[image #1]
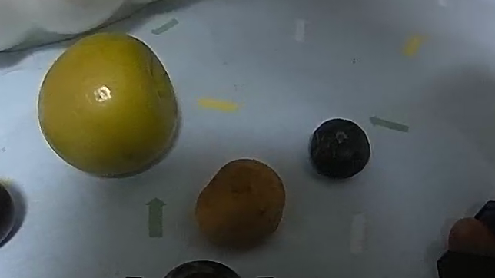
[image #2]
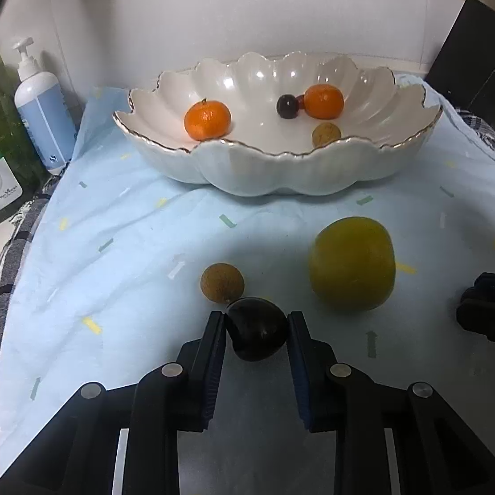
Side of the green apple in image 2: right.
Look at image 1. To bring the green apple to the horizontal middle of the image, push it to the right.
